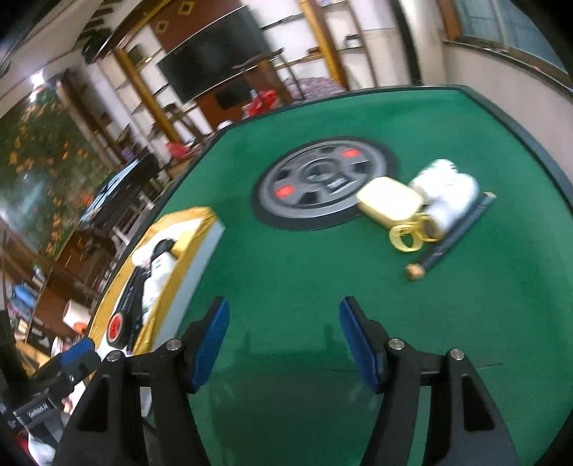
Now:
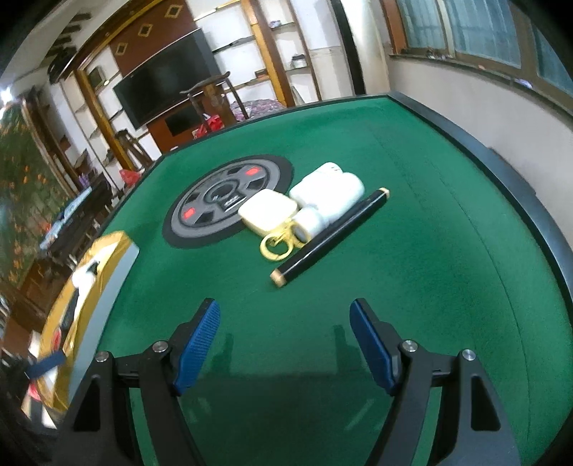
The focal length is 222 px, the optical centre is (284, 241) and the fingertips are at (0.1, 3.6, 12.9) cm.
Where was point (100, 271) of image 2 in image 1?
[183, 250]
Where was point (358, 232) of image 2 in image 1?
[473, 233]
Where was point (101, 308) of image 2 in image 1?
[185, 289]
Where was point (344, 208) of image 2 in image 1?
[465, 208]
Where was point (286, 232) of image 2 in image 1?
[415, 226]
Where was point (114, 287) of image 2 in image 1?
[198, 267]
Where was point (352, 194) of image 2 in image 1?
[470, 196]
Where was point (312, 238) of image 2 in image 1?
[442, 234]
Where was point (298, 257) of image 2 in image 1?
[431, 251]
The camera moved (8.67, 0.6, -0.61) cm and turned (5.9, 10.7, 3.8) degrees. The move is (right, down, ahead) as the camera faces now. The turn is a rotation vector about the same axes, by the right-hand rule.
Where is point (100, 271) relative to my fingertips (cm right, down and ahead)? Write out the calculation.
Match in image 1: (183, 250)
Lens distortion: too large to triangulate
Estimated depth ~ 22.0 cm
Right of the camera ~ -24.9 cm
Down from the camera ~ 4.1 cm
From the fingertips = (right, down, depth) - fingertips = (-24.9, 4.1, 22.0) - (0.1, 3.6, 12.9) = (-25.0, 0.5, 9.1) cm
Between the fingers? no
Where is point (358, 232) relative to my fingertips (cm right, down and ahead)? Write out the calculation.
Match in image 1: (473, 233)
Lens distortion: too large to triangulate
Estimated depth ~ 20.2 cm
Right of the camera ~ 7.0 cm
Down from the camera ~ -0.8 cm
From the fingertips = (right, down, depth) - fingertips = (7.0, -0.8, 20.2) - (0.1, 3.6, 12.9) = (6.9, -4.4, 7.3) cm
Between the fingers? no
